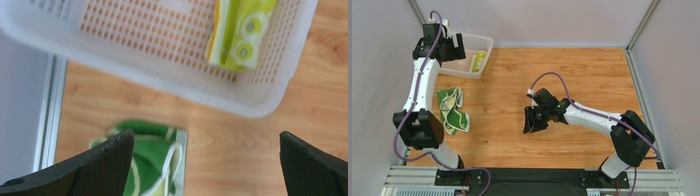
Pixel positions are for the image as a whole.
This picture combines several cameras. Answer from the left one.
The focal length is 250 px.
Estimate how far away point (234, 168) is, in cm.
39.8
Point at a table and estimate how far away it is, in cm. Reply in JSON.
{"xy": [331, 108], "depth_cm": 40.7}
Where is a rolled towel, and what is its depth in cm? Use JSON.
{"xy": [242, 21], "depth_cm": 34.6}
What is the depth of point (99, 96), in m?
0.388
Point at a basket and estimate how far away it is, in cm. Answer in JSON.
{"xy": [160, 85], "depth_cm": 29.0}
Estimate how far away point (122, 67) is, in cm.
28.7
